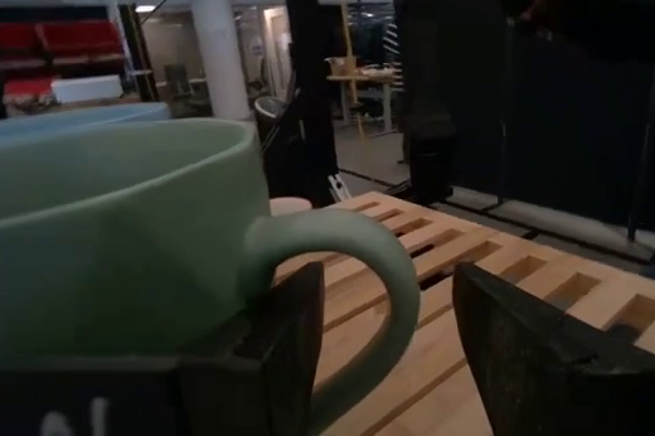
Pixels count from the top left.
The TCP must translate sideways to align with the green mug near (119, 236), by 50 mm to the left.
